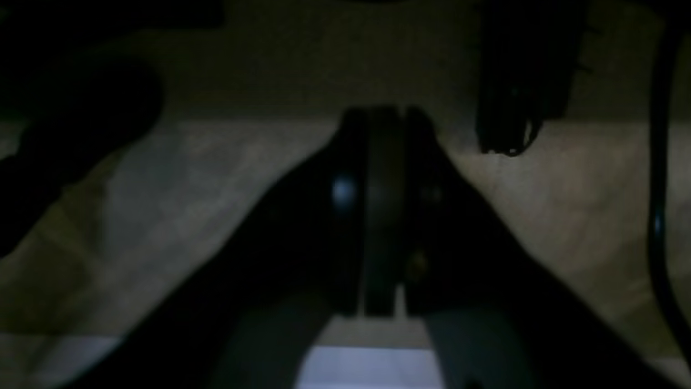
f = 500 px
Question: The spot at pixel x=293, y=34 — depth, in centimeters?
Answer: 63.6 cm.

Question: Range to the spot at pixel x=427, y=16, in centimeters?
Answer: 59.6 cm.

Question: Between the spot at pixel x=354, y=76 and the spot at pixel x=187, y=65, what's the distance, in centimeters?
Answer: 23.1 cm.

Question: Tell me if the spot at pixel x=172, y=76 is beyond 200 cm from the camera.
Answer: No.

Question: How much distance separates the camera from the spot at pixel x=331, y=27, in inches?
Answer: 24.5 in.

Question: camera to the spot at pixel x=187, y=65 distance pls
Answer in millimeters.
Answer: 687 mm.

